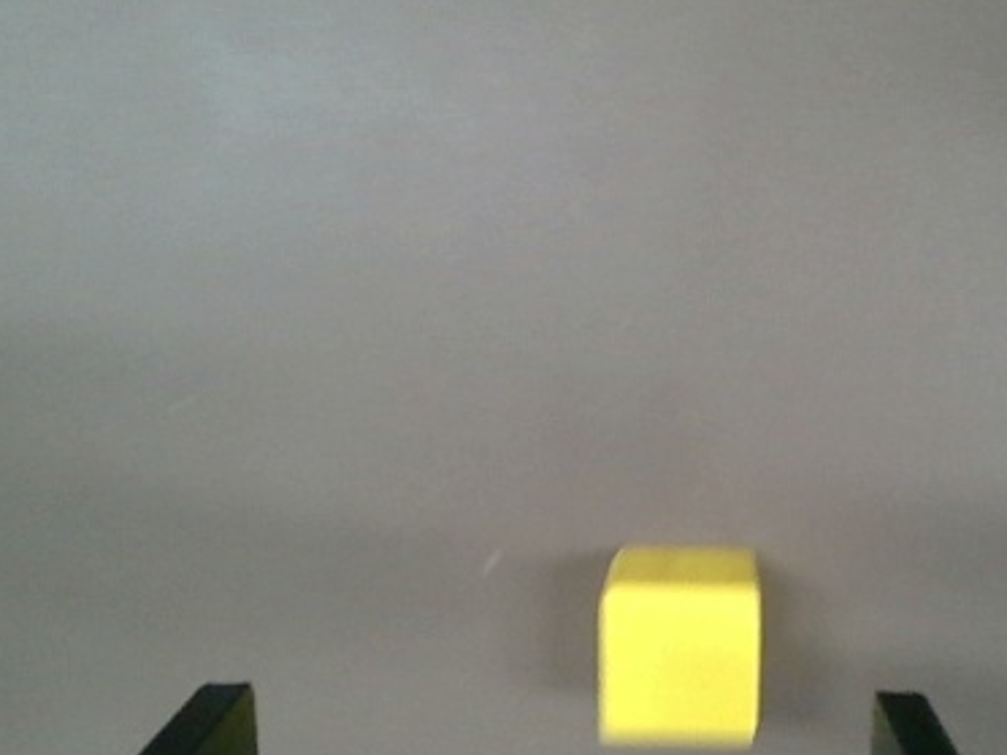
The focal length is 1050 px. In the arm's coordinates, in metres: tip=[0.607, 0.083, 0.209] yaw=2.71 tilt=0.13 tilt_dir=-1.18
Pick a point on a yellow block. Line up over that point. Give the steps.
Yellow block: pixel (680, 604)
Where the gripper would land: (664, 485)
Offset right in the image ≈ 0.008 m
Offset up in the image ≈ -0.028 m
Image right, in the arm's axes = (cos(yaw), sin(yaw)) = (cos(2.71), sin(2.71)) = (-0.908, 0.418)
Image up, in the arm's axes = (-sin(yaw), cos(yaw)) = (-0.418, -0.908)
Move = offset right × image right + offset up × image up = 0.008 × (-0.908, 0.418) + (-0.028) × (-0.418, -0.908) = (0.004, 0.029) m
Goal = tip + move = (0.607, 0.083) + (0.004, 0.029) = (0.611, 0.112) m
Distance to move = √(0.004² + 0.029²) = 0.029 m
Lined up before moving (within 0.02 m)? 0.029 ≥ 0.02, so no
